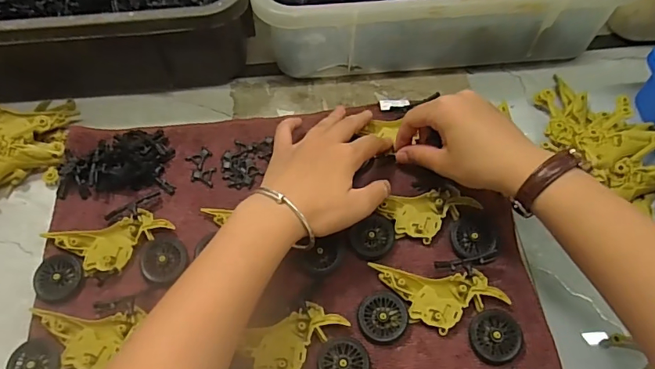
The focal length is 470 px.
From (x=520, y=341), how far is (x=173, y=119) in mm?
362

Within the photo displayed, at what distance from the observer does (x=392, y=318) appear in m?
0.354

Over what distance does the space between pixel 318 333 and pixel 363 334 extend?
0.034 metres

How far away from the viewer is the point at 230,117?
1.512ft

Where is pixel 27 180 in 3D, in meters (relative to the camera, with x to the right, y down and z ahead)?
(-0.274, -0.004, 0.421)

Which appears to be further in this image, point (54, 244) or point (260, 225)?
point (54, 244)

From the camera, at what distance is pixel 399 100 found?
45.6 centimetres

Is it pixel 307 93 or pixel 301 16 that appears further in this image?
pixel 307 93

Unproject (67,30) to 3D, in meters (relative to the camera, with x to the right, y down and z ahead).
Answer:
(-0.218, -0.129, 0.391)

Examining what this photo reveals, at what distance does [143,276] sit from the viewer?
0.369 metres

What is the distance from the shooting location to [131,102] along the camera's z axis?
1.540 ft

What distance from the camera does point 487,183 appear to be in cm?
33.9

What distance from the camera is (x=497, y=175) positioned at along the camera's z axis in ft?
1.086

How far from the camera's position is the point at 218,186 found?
1.362 ft

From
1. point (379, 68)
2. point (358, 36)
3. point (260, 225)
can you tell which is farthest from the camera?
point (379, 68)

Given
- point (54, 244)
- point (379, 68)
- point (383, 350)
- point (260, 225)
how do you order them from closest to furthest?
1. point (260, 225)
2. point (383, 350)
3. point (54, 244)
4. point (379, 68)

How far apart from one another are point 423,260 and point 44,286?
30.4cm

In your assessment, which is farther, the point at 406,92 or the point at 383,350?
the point at 406,92

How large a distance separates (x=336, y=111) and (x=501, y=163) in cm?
16.3

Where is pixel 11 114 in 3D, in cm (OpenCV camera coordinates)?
(-29.1, -6.4, 42.5)

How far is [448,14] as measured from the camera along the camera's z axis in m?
0.408

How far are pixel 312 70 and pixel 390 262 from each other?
0.689 ft

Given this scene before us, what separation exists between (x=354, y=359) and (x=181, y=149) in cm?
24.2
